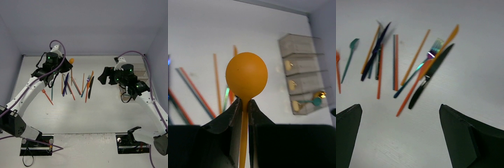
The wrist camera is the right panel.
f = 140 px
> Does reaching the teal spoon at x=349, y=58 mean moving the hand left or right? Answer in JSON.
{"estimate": "left"}
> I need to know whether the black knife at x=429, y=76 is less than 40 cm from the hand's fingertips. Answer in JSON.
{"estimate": true}
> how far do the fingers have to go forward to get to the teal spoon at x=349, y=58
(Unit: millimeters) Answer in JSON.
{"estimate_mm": 344}
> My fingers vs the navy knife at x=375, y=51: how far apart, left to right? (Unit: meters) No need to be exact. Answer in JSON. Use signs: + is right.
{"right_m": -0.08}
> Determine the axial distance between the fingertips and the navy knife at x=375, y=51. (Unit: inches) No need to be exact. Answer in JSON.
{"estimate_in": 13}
